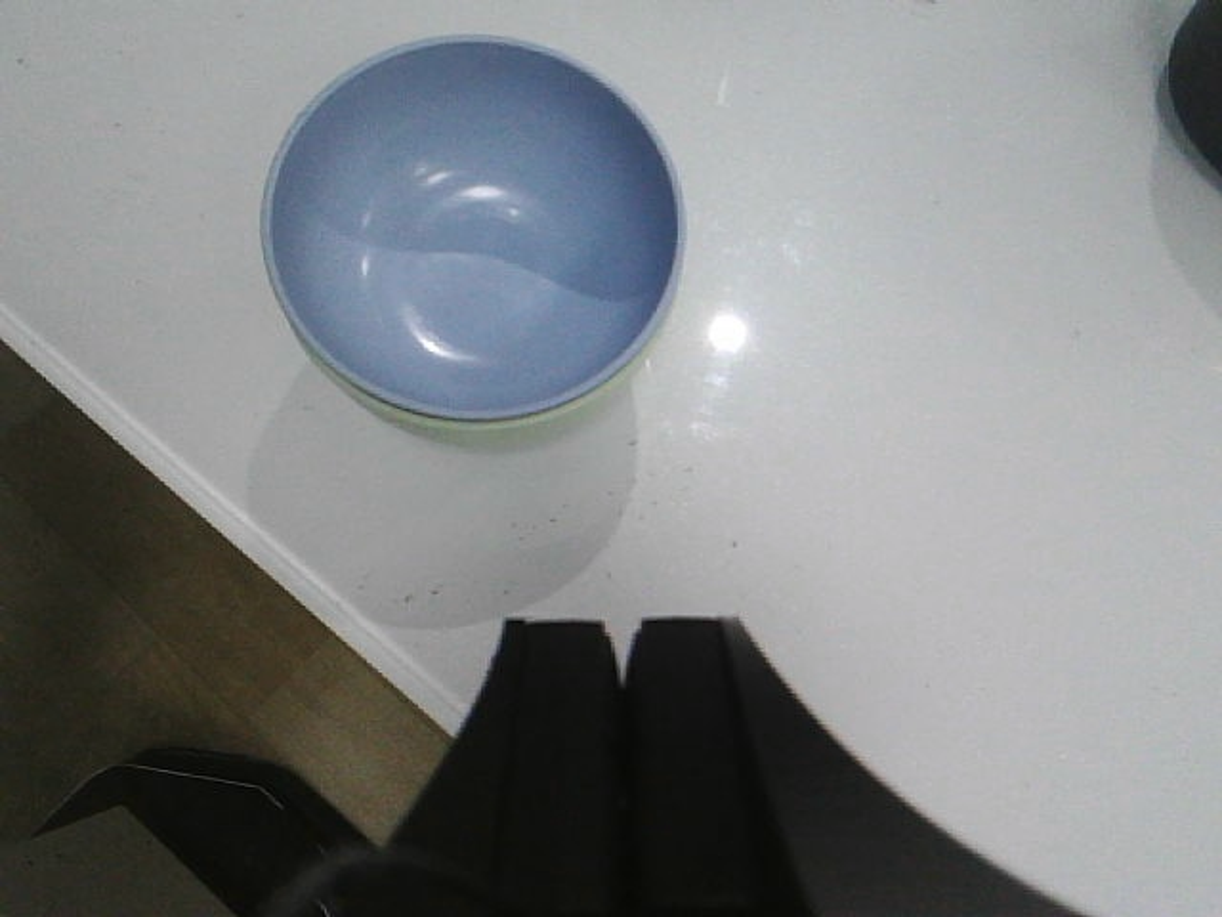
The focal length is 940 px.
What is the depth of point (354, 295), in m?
0.339
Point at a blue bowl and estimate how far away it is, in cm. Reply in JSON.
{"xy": [472, 220], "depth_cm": 36.3}
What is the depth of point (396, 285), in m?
0.354
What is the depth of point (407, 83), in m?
0.326
